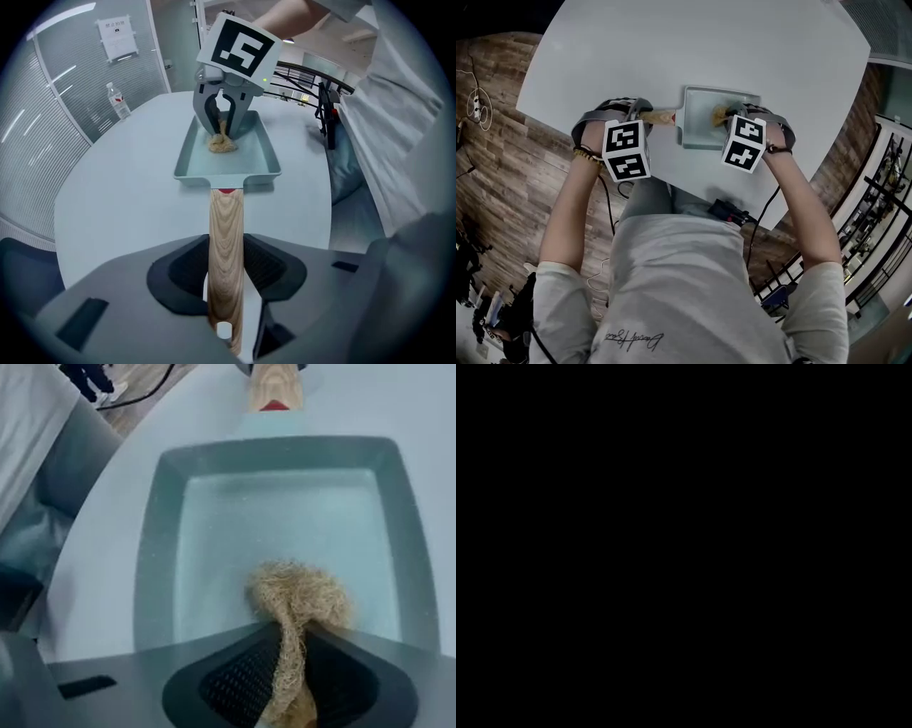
Report the depth value at the pan floor located at <270, 511>. (Unit: inches) Digits only.
Answer: 4.8
Does pixel <382, 624> sit beyond the 7 inches mark from the camera?
Answer: no
How far away does the scrubber located at <299, 591> sit from the point where this was shot (inches)? Digits only.
Answer: 4.1
How much farther than pixel <448, 565> is pixel <389, 399> from the camera (inches)? Digits only.
Answer: 1.4
What distance is pixel <396, 473> from the camera at (inches)? Digits only.
Answer: 3.2
